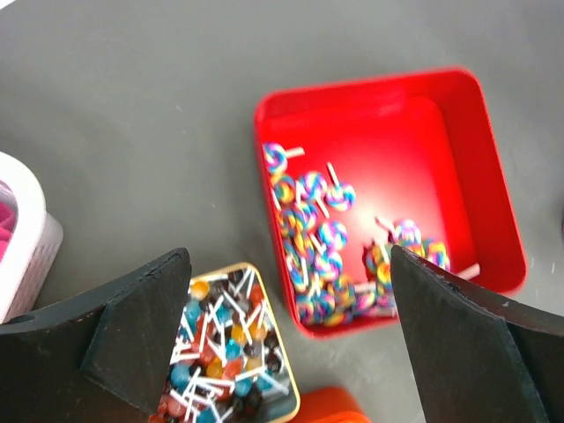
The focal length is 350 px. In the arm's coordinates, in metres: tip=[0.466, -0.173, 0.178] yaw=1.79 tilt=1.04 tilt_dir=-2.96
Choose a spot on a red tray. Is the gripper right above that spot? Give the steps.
Red tray: pixel (408, 138)
Where the gripper would land: (280, 261)
Gap right in the picture ≈ 0.121 m
Gap up in the picture ≈ 0.115 m
Picture right, in the arm's axes = (cos(yaw), sin(yaw)) = (cos(1.79), sin(1.79)) = (-0.217, 0.976)
Picture up, in the arm's axes = (-sin(yaw), cos(yaw)) = (-0.976, -0.217)
Move = gap right * picture right + gap up * picture up = 0.121 * (-0.217, 0.976) + 0.115 * (-0.976, -0.217) = (-0.138, 0.093) m
Target = tip + move = (0.466, -0.173) + (-0.138, 0.093) = (0.328, -0.080) m
Distance to move = sqrt((-0.138)^2 + 0.093^2) = 0.166 m
Lined up (within 0.02 m)? 0.166 >= 0.02, so no
